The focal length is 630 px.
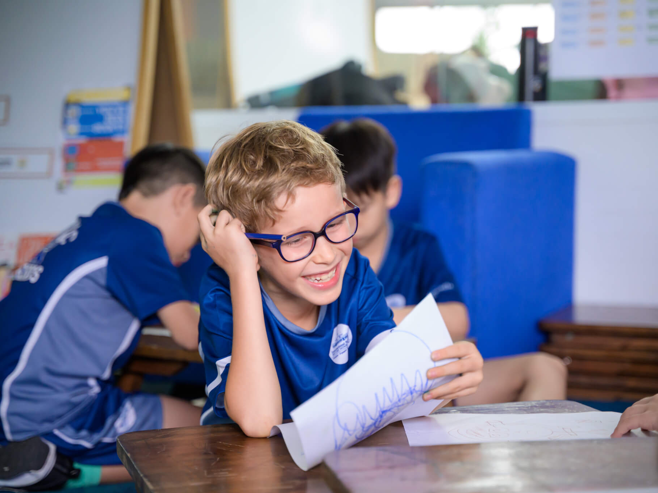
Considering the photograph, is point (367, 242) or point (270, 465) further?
point (367, 242)

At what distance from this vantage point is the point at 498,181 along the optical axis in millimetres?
1772

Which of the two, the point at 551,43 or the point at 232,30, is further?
the point at 232,30

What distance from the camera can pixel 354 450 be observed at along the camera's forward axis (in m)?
0.49

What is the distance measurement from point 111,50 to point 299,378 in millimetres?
1781

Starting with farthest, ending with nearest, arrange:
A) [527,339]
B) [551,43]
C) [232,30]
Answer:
[232,30] > [551,43] > [527,339]

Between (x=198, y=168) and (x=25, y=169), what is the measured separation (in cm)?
90

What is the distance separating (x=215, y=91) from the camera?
10.4 feet

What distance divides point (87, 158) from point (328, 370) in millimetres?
1636

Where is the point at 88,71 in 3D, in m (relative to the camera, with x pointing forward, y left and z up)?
(2.23, 0.84, 0.61)

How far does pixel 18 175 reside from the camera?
2.17 m

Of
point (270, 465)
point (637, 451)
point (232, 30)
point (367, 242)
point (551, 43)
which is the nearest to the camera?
point (637, 451)

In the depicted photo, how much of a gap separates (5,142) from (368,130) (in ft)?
4.52

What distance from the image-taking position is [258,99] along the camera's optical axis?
10.0 ft

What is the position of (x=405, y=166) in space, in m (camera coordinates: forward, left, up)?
(2.35, -0.29, 0.30)

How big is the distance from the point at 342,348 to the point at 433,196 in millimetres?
954

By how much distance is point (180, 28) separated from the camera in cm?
223

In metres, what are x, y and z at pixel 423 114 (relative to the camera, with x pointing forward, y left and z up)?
(2.37, -0.35, 0.49)

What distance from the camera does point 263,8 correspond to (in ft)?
11.8

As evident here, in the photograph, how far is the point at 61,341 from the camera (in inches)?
52.3

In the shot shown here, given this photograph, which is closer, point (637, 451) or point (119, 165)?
point (637, 451)

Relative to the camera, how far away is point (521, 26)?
2.69 meters

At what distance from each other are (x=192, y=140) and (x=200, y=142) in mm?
812
